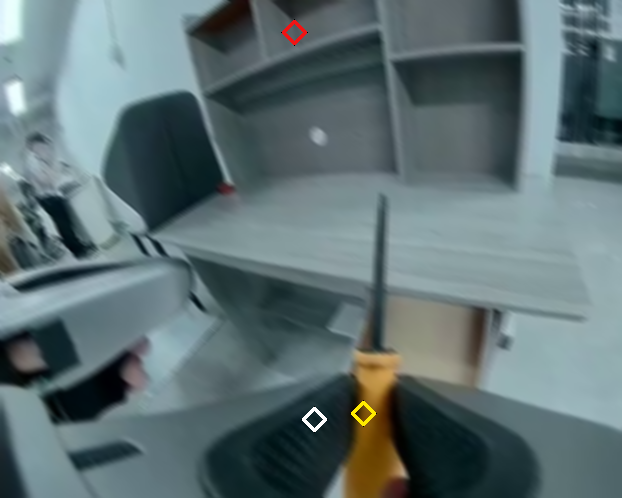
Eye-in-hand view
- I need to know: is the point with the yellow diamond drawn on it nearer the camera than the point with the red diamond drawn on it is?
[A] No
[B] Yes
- B
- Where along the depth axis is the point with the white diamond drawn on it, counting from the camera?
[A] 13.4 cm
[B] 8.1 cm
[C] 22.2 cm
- B
